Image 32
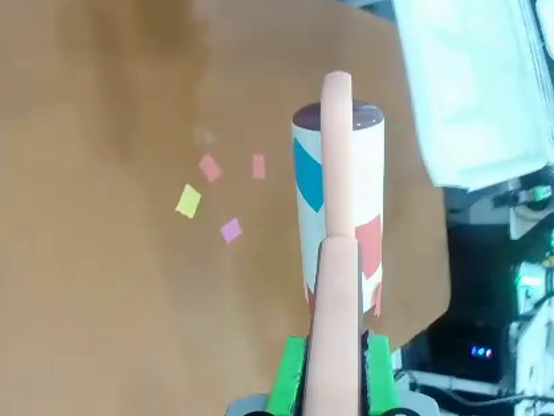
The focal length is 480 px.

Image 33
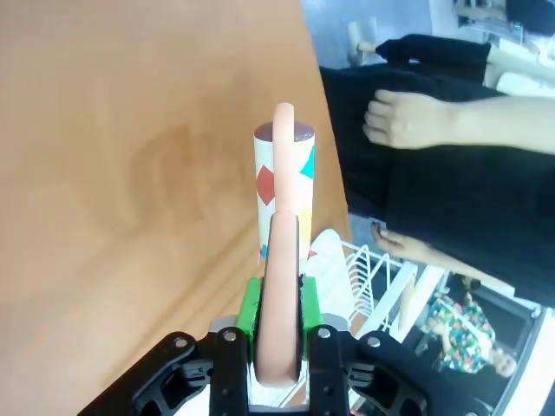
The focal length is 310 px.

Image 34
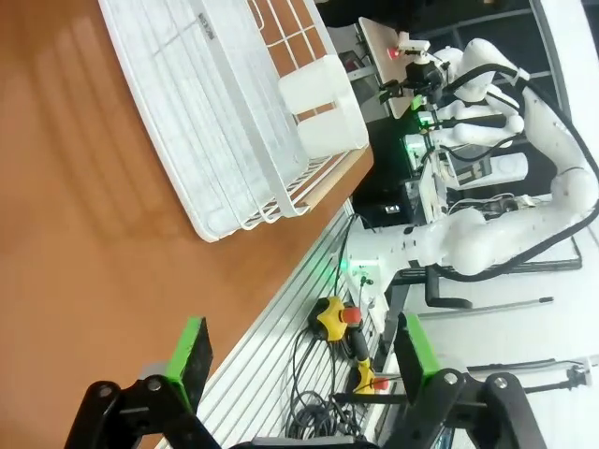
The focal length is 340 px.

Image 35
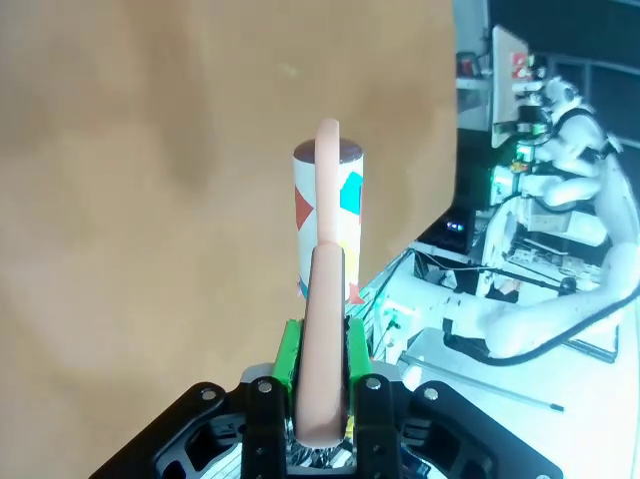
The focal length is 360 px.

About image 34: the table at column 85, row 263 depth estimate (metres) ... 0.274
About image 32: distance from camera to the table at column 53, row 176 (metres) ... 0.381
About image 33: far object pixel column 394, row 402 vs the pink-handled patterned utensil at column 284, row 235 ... pink-handled patterned utensil at column 284, row 235
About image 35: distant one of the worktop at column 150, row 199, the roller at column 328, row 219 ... worktop
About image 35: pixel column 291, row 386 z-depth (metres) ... 0.119
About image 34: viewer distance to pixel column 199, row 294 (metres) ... 0.388
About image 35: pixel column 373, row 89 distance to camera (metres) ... 0.526
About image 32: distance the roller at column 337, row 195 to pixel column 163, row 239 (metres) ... 0.317
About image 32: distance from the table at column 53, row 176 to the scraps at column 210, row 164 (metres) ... 0.178
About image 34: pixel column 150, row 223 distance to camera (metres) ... 0.345
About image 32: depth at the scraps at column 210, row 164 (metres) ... 0.511
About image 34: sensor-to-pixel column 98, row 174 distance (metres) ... 0.297
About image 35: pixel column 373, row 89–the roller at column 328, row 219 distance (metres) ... 0.424
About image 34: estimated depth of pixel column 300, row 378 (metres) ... 0.677
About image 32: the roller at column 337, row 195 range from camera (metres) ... 0.176
